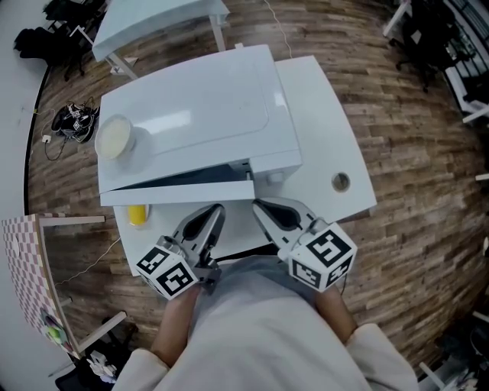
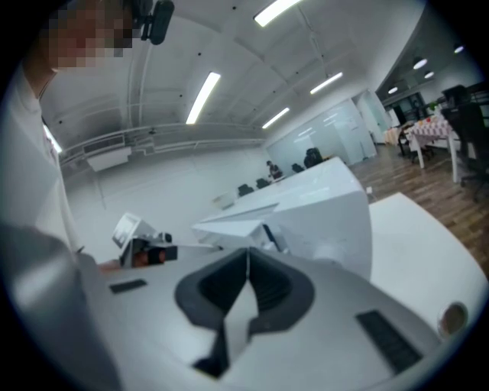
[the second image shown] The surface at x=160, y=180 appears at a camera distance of 2.65 m.
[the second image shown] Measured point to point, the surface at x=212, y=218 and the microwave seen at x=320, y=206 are 0.31 m apart.
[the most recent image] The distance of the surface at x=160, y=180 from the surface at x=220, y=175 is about 1.87 m.
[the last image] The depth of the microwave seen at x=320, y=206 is 0.10 m.
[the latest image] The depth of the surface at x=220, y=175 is 3.84 m.
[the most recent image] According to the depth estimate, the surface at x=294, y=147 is 4.87 m from the camera.
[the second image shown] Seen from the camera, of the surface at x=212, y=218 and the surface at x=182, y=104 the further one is the surface at x=182, y=104.
